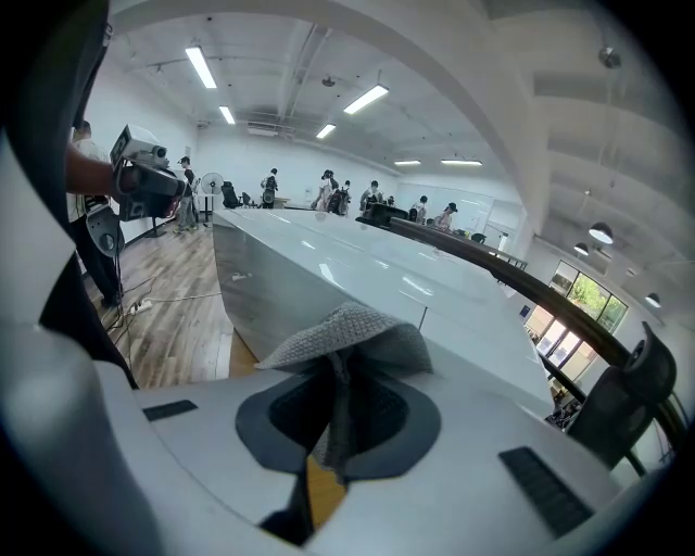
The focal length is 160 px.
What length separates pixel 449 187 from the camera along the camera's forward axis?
4.292 m

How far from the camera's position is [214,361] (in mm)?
873

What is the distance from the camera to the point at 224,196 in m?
3.786

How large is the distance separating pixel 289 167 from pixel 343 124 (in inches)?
85.13

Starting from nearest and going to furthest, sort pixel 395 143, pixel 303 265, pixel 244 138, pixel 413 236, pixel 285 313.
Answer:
pixel 303 265 < pixel 285 313 < pixel 413 236 < pixel 244 138 < pixel 395 143

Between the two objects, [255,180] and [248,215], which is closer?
[248,215]

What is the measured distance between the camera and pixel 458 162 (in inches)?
127.24

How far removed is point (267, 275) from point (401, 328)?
124 millimetres

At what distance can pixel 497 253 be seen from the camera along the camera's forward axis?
7.196 feet

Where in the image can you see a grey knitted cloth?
(349, 337)

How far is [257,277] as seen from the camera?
156mm

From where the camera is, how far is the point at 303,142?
13.936ft

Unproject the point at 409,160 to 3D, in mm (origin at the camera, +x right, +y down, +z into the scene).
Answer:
(2091, -3921, 4609)

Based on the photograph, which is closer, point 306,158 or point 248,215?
point 248,215

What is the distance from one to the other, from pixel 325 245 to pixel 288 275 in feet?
0.162

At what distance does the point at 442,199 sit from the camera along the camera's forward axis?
14.805 feet

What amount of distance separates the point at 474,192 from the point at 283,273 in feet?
19.030

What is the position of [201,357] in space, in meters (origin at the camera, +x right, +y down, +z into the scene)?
(-1.015, 0.560, 0.852)
